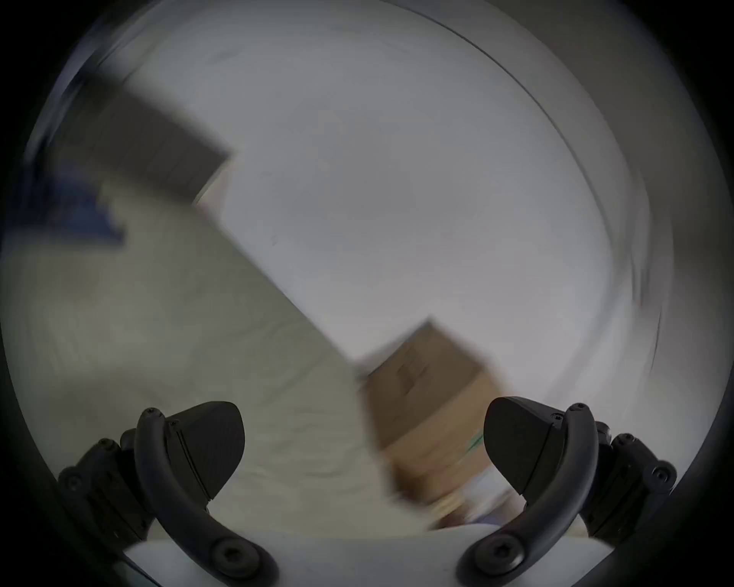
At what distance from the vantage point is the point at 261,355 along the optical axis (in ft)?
1.840

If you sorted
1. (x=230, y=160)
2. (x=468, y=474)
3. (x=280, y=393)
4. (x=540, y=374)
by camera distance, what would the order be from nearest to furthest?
(x=280, y=393) < (x=468, y=474) < (x=230, y=160) < (x=540, y=374)

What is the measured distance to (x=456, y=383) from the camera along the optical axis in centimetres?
66.0

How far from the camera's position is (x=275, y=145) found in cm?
98.6

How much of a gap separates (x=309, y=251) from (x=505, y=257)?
3.824ft

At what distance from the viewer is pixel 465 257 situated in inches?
45.62

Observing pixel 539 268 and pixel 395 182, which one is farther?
pixel 539 268

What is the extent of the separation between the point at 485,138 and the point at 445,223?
2.475 feet

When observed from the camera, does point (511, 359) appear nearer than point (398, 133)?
No

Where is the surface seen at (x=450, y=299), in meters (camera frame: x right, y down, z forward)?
(0.478, 0.031, 1.185)

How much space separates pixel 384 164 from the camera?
1.063m

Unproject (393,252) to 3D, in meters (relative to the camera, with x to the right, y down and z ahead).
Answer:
(0.139, -0.224, 1.132)

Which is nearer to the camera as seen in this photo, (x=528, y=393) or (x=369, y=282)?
(x=369, y=282)

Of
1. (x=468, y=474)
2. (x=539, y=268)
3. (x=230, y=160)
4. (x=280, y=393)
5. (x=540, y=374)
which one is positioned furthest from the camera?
(x=540, y=374)

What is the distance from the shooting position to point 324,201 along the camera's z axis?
41.97 inches

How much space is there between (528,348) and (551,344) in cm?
28.0

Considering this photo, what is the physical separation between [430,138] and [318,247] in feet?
3.100

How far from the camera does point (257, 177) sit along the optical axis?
1.005 metres

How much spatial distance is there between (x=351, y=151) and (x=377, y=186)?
10.21 inches

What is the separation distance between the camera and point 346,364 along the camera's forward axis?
118.5cm

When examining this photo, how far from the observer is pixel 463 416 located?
2.109ft

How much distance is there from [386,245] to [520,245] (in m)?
0.904

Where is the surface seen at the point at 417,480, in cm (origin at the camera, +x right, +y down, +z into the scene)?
(20.8, 76.7, 66.7)
